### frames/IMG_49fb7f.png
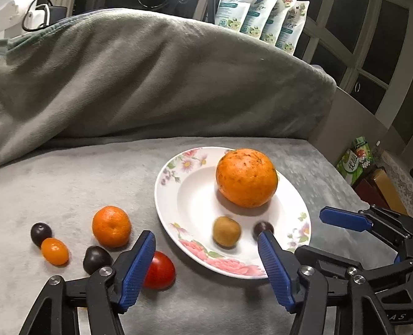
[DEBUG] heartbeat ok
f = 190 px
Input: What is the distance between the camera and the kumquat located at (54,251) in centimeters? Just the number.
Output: 11.0
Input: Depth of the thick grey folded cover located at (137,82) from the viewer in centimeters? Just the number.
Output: 22.5
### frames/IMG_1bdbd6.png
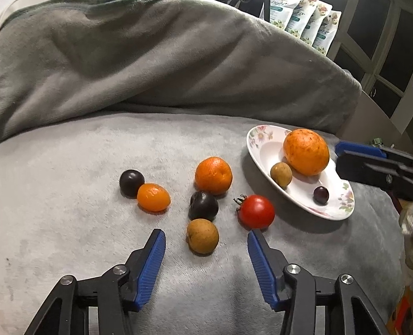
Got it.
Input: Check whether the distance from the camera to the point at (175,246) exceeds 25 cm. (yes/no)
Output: No.
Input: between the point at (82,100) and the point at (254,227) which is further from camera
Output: point at (82,100)
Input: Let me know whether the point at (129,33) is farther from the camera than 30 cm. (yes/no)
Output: No.
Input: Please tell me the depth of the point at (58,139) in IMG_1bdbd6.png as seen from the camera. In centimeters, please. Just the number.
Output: 18.6
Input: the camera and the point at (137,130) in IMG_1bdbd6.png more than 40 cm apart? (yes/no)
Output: No.
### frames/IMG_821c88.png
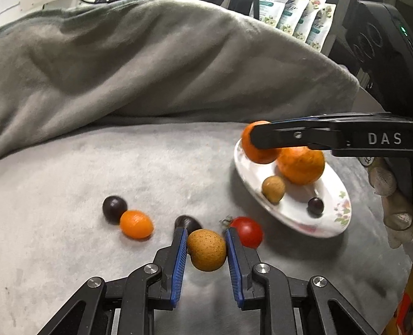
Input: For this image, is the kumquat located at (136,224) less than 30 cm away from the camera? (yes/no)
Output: Yes.
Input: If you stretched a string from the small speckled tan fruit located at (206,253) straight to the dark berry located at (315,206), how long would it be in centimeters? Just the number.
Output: 16.8
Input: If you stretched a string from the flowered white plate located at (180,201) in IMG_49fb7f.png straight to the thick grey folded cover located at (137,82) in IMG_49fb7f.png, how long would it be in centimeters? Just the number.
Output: 16.9
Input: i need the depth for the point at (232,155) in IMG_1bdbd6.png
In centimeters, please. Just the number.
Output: 24.6
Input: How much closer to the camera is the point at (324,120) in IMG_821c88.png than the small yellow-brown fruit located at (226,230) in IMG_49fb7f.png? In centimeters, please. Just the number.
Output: 7.1
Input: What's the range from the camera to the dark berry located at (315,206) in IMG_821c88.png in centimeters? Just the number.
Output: 20.0
